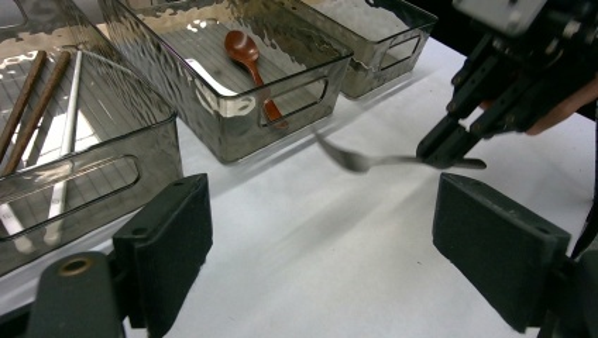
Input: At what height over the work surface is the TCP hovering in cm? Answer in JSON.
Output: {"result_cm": 13.0}
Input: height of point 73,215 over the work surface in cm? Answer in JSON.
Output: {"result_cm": 2.8}
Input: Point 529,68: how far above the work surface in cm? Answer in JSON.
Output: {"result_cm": 13.7}
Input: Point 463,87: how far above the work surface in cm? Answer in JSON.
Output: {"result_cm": 10.1}
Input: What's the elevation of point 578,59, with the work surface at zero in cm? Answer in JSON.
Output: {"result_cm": 15.3}
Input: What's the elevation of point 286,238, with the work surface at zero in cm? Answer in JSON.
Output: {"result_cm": 0.0}
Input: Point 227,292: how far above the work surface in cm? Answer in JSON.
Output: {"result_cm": 0.0}
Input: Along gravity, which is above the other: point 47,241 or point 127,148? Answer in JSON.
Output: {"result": "point 127,148"}
